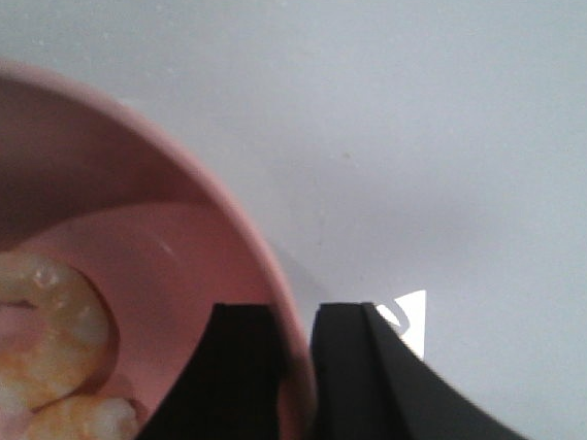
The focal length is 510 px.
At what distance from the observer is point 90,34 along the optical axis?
0.465 ft

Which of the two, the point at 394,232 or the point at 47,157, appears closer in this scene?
the point at 47,157

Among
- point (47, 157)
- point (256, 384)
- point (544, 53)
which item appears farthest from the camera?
point (544, 53)

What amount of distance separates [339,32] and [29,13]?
87 millimetres

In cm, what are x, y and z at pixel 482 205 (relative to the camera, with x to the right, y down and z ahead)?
(5.7, -0.4, 15.6)

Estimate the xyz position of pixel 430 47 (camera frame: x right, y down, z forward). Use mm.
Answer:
(40, -50, 148)

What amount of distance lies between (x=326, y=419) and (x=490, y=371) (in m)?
0.10

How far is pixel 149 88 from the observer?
145 mm

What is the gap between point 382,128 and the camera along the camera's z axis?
15.1 cm

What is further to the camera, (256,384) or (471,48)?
(471,48)

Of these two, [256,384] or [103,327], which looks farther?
[103,327]

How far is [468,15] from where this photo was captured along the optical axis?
0.483ft

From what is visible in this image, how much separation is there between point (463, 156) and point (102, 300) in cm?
11.4

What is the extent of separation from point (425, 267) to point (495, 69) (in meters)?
0.06

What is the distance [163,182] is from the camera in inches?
5.54

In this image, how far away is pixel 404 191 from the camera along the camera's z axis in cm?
15.4

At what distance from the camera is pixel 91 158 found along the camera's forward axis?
0.432ft

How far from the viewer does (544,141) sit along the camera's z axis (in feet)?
0.50

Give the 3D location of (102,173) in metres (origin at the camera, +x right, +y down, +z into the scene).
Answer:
(-0.051, -0.012, 0.136)

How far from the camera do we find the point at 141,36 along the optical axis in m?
0.14

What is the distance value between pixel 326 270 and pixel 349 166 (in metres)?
0.03

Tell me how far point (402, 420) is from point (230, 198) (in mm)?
90

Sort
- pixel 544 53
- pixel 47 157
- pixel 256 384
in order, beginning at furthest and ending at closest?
pixel 544 53
pixel 47 157
pixel 256 384
